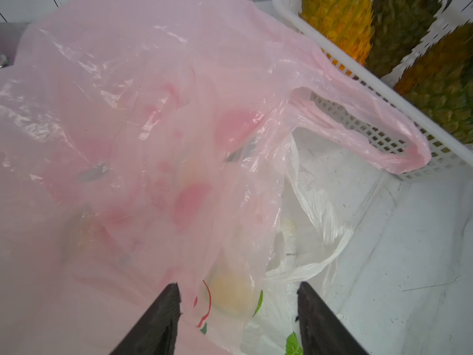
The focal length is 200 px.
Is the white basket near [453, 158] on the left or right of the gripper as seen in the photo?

right

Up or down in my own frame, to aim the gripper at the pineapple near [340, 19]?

up

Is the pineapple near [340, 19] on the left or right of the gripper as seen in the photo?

right

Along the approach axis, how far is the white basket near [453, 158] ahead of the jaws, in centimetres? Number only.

14.9

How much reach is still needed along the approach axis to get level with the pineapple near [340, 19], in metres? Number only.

0.245

